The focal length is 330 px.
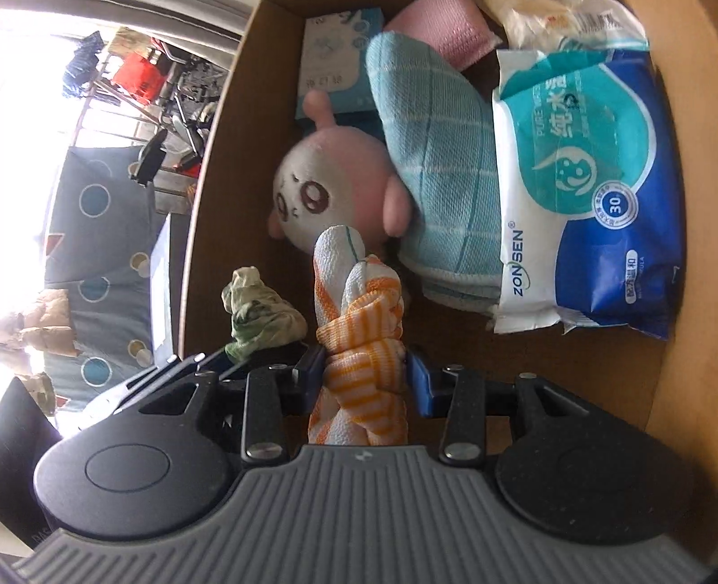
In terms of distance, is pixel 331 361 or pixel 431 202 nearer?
pixel 331 361

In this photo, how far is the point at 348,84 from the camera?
233mm

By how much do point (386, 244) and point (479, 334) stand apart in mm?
76

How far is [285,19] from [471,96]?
0.670 ft

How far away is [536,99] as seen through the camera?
0.394ft

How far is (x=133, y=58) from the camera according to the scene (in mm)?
1222

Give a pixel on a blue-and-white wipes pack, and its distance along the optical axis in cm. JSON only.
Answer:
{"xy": [579, 189], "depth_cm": 11.0}

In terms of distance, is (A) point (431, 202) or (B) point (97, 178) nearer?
(A) point (431, 202)

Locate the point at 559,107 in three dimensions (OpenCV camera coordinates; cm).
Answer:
(8.3, -7.2, 11.3)

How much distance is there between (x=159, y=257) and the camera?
45.35 inches

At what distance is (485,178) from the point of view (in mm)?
148

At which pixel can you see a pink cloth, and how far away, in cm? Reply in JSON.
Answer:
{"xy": [444, 32], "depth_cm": 17.2}

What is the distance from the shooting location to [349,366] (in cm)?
11.7

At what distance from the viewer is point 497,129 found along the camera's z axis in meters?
0.133

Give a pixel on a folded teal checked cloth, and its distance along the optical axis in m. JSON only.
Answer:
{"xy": [442, 179], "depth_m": 0.157}

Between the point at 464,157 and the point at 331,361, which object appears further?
the point at 464,157

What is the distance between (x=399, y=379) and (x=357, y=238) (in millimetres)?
66

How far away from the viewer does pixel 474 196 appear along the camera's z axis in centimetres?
15.1

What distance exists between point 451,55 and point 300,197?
13.1 centimetres

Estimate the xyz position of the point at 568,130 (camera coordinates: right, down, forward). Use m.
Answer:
(0.084, -0.060, 0.111)
